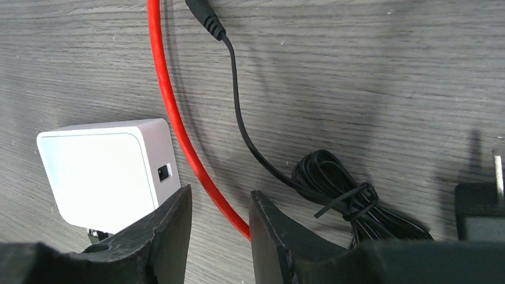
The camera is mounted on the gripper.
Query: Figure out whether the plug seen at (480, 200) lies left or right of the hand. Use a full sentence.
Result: To grasp the plug seen at (480, 200), the jaws have to slide right.
